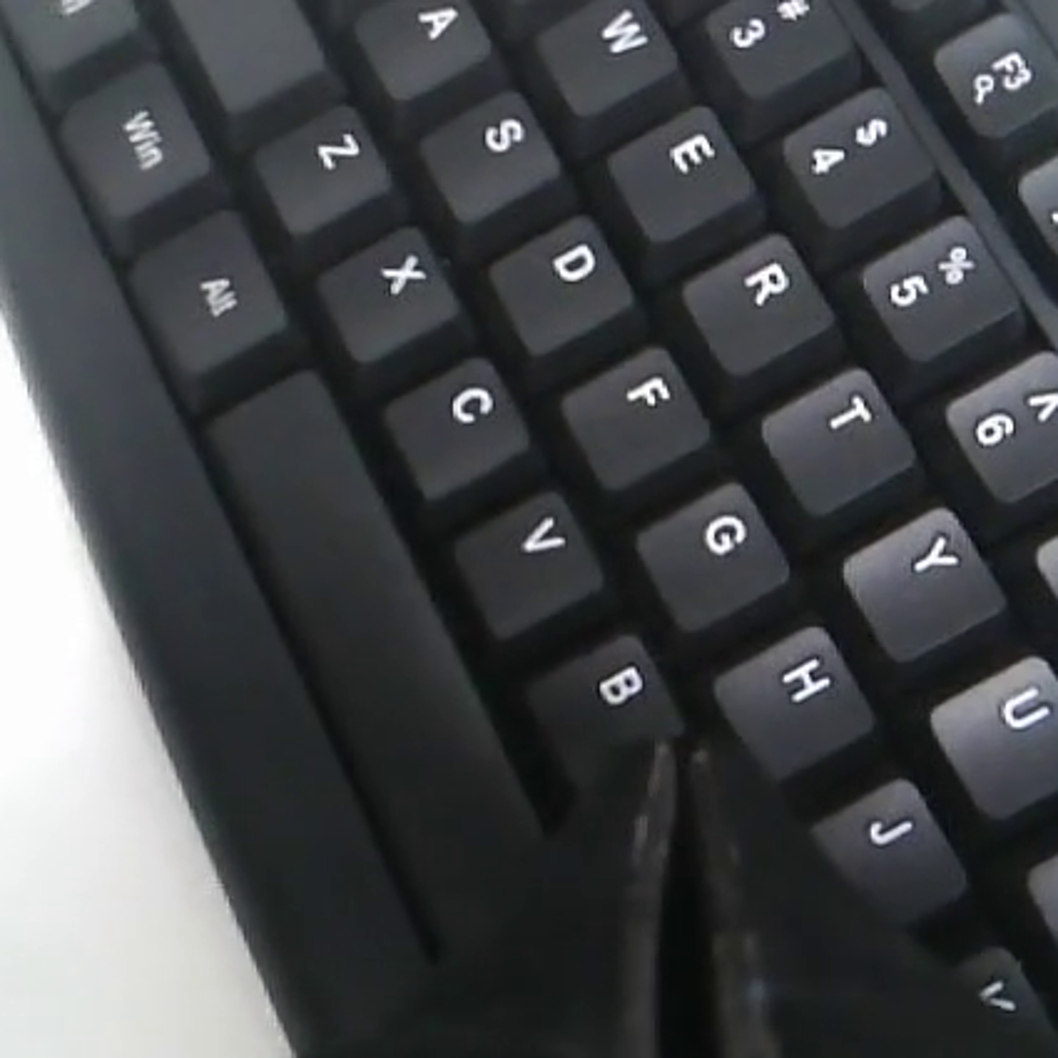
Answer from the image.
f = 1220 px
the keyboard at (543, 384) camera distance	14.7 centimeters
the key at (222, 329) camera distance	15.2 centimeters
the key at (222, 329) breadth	1.6 centimeters
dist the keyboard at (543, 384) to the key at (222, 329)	4.1 centimeters
